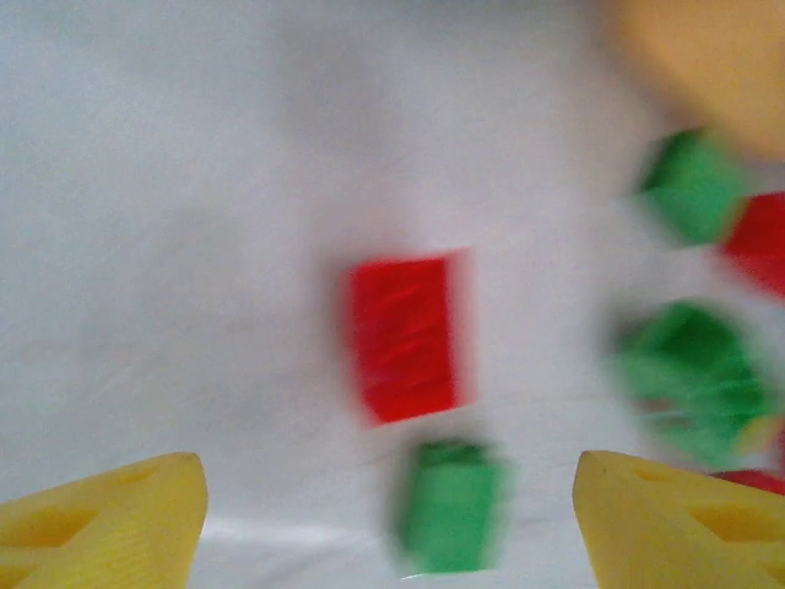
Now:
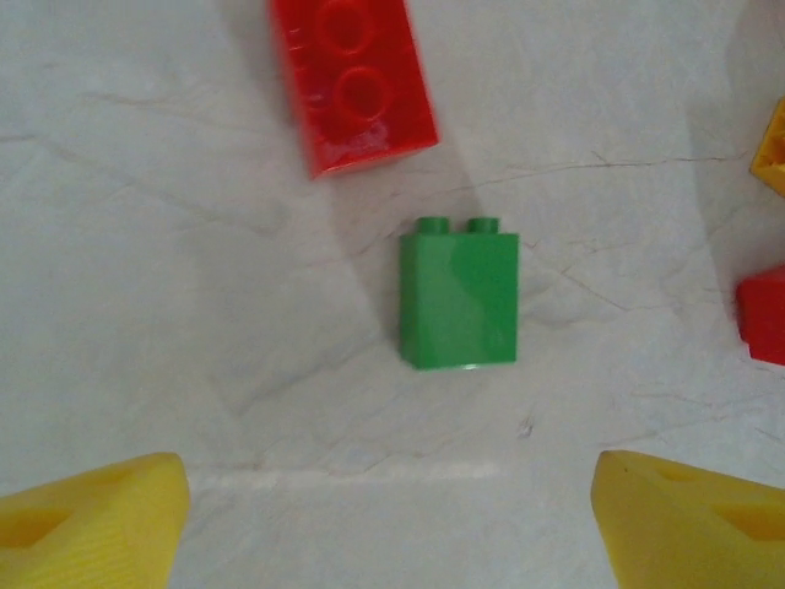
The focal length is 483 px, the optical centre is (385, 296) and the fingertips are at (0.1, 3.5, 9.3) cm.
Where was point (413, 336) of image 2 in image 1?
[414, 535]
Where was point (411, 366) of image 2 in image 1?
[409, 557]
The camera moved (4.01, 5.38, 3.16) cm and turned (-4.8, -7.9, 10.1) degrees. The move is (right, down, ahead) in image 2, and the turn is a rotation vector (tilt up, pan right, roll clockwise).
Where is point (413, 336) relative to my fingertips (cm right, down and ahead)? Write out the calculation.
Match in image 1: (414, 535)
Lens distortion: small
Without the rotation = (414, 535) rotated by (4.8, 7.9, -10.1) degrees = (517, 477)
Disparity in y = 477 - 336 = 141 px
Pixels from centre = 477 - 296 = 181 px
Depth = (focal length × move down - pixels from centre × move ahead) / disparity = (483 × 5.38 - 181 × 3.16) / 141 = (2598.54 - 571.96) / 141 = 2026.58 / 141 = 14.4 cm
Right of the camera = (x - centre x) × depth / focal length = (413 - 385) × 14.4 / 483 = 0.8 cm
Down from the camera = (y - centre y) × depth / focal length = (336 - 296) × 14.4 / 483 = 1.2 cm
Offset = (right, down, depth) - fingertips = (0.8, 1.2, 14.4) - (0.1, 3.5, 9.3) = (0.7, -2.3, 5.1) cm
Between the fingers? no
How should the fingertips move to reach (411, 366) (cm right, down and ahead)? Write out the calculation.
Match in image 1: (409, 557)
Lens distortion: small
Without the rotation = (409, 557) rotated by (4.8, 7.9, -10.1) degrees = (516, 498)
Disparity in y = 498 - 366 = 132 px
Pixels from centre = 498 - 296 = 202 px
Depth = (focal length × move down - pixels from centre × move ahead) / disparity = (483 × 5.38 - 202 × 3.16) / 132 = (2598.54 - 638.32) / 132 = 1960.22 / 132 = 14.9 cm
Right of the camera = (x - centre x) × depth / focal length = (411 - 385) × 14.9 / 483 = 0.8 cm
Down from the camera = (y - centre y) × depth / focal length = (366 - 296) × 14.9 / 483 = 2.2 cm
Offset = (right, down, depth) - fingertips = (0.8, 2.2, 14.9) - (0.1, 3.5, 9.3) = (0.7, -1.3, 5.6) cm
Between the fingers? no
